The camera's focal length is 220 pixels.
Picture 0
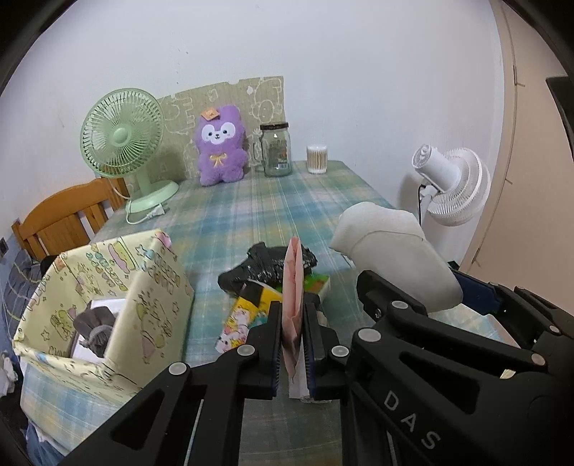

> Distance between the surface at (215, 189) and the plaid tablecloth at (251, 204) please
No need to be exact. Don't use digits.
Fifteen centimetres.
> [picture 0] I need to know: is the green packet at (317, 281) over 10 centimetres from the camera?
Yes.
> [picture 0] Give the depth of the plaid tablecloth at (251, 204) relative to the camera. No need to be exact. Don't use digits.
Forty-three centimetres.
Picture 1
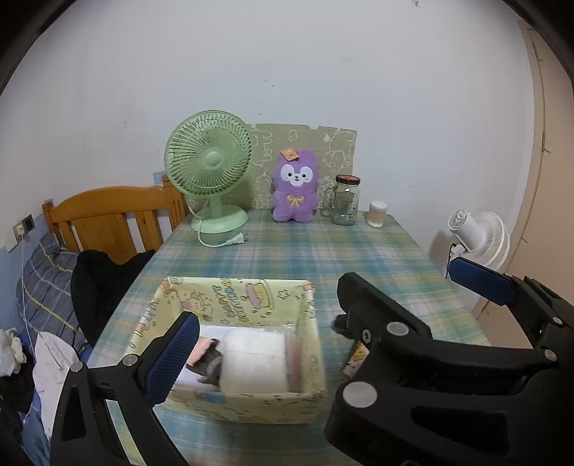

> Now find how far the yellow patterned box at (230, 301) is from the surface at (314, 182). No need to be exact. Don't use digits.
Forty-five centimetres.
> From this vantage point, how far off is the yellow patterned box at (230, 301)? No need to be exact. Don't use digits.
Twenty-eight centimetres.
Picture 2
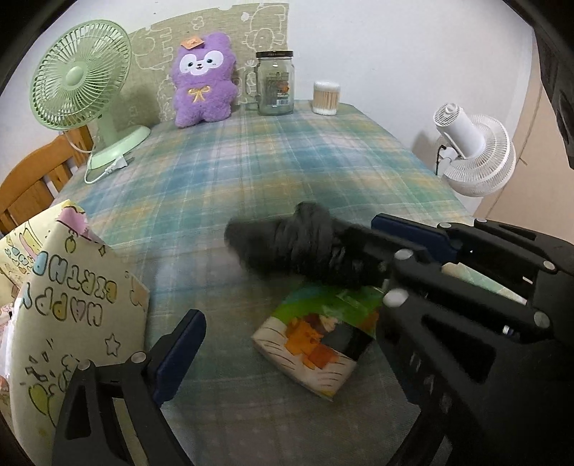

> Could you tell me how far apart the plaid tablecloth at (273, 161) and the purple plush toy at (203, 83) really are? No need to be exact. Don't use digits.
Twenty-six centimetres.
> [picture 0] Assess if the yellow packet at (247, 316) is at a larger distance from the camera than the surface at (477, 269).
No.
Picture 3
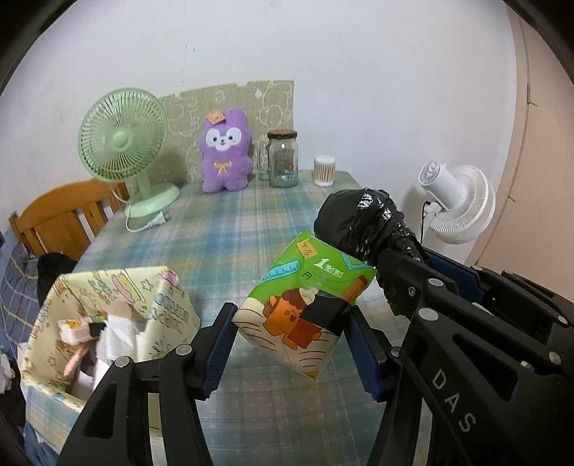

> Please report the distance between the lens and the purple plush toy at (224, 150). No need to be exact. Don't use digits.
Forty-eight centimetres.
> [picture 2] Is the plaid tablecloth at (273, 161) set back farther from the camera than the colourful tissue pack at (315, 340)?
Yes.
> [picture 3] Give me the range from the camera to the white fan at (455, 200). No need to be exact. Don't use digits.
Fifty-three centimetres.
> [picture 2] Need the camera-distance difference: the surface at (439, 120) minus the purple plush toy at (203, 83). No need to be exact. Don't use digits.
Ten centimetres.
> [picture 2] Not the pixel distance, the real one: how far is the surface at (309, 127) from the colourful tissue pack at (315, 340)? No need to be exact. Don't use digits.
Thirty-four centimetres.
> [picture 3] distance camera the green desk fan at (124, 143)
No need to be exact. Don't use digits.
Thirty-one centimetres.
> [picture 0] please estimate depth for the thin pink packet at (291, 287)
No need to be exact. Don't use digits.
Ten centimetres.
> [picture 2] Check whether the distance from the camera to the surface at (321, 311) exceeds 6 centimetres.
Yes.
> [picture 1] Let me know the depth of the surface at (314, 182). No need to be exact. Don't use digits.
Sixty-one centimetres.
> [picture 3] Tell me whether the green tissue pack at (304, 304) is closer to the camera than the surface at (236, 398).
Yes.
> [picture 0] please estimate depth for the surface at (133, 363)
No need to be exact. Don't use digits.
Eleven centimetres.
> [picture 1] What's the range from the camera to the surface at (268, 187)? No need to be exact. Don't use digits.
Sixty-nine centimetres.
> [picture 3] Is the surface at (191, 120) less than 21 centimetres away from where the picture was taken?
No.
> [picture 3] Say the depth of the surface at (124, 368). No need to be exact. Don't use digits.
Six centimetres.
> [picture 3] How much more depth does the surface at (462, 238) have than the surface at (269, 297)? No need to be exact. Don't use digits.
Forty-one centimetres.
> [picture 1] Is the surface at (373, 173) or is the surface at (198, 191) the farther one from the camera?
The surface at (373, 173).
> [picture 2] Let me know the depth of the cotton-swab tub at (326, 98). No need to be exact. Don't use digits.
Thirty-six centimetres.
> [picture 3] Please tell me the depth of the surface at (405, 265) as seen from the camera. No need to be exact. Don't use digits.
Ten centimetres.
